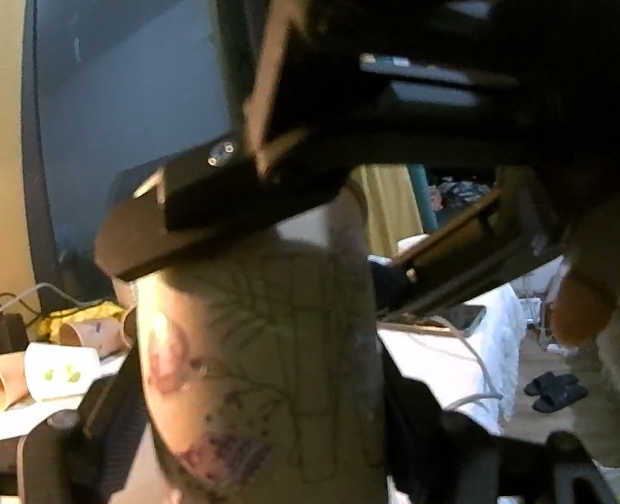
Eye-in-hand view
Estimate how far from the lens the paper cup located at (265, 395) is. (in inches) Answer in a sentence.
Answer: The z-distance from the camera to the paper cup located at (265, 395) is 2.7 inches.
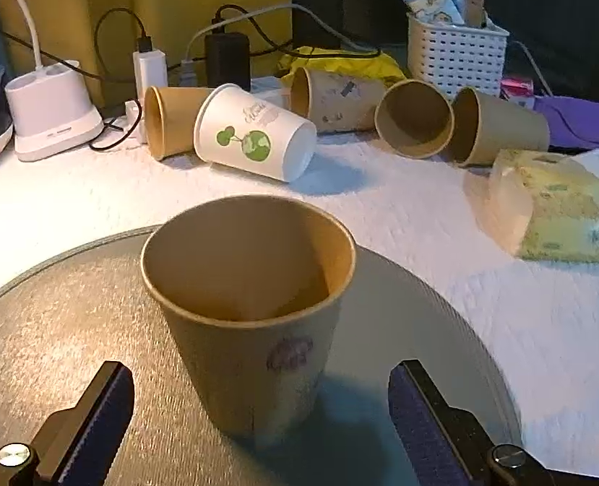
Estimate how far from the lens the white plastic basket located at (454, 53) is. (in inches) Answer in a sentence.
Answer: The z-distance from the camera to the white plastic basket located at (454, 53) is 16.3 inches.
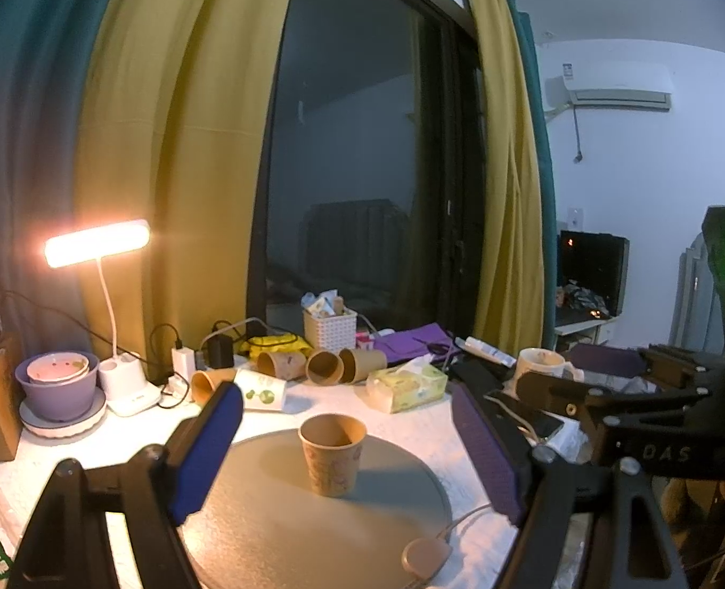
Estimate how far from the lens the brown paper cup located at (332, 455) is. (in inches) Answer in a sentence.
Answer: The z-distance from the camera to the brown paper cup located at (332, 455) is 11.9 inches.
